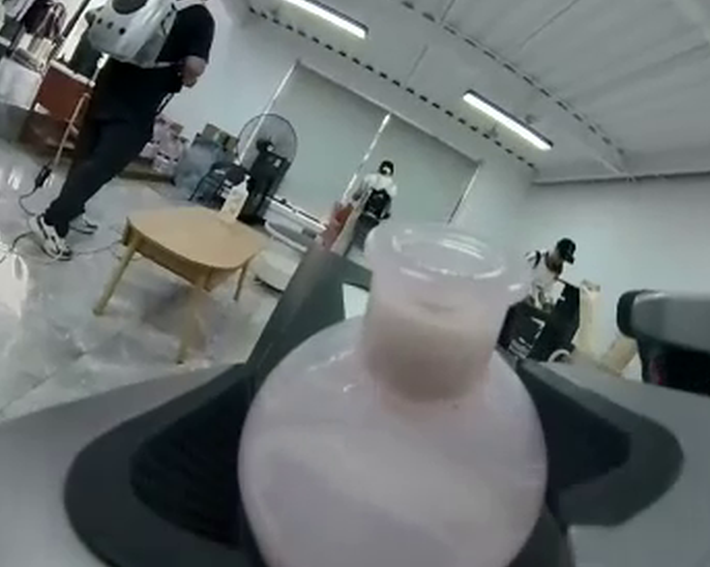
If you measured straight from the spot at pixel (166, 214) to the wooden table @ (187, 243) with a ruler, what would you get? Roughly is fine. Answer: about 0.3 m
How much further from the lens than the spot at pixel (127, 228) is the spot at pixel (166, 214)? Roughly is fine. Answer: about 0.3 m
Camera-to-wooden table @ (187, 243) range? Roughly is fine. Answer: about 1.2 m
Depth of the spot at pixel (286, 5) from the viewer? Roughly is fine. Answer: about 3.1 m
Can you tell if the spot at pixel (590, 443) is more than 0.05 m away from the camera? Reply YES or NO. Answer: YES
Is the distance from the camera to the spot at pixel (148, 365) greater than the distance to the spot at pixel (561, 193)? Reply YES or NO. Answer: NO
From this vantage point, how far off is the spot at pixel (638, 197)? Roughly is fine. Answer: about 2.6 m
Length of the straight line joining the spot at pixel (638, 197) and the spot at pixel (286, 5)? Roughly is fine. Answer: about 5.1 m
